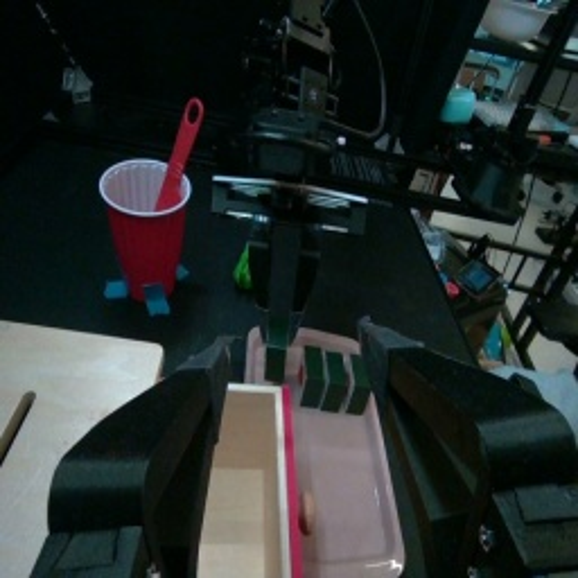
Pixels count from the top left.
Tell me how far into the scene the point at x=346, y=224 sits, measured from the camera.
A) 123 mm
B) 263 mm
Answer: B)
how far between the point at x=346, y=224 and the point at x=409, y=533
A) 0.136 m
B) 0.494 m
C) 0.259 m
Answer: C)
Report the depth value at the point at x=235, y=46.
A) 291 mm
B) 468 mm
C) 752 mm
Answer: C)
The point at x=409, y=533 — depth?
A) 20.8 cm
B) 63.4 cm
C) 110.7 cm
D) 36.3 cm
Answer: D)
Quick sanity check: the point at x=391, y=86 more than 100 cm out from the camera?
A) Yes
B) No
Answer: B)
